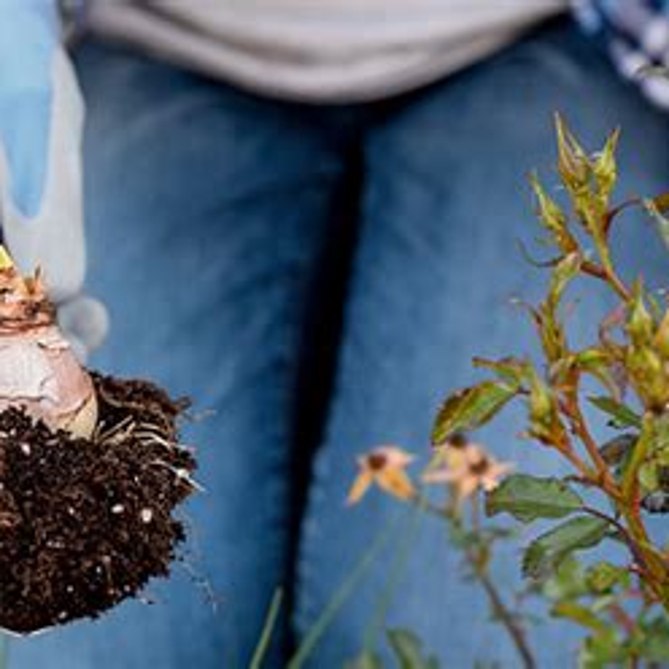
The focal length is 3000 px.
Measured from the camera, the small flower seen at (x=468, y=468) is 1.39 metres away.
Relative to the camera, the spot at (x=120, y=530) sits at a depth of 1.06 metres.
Between the spot at (x=233, y=575) and the bulb papery skin, the one lying at greater depth is the spot at (x=233, y=575).
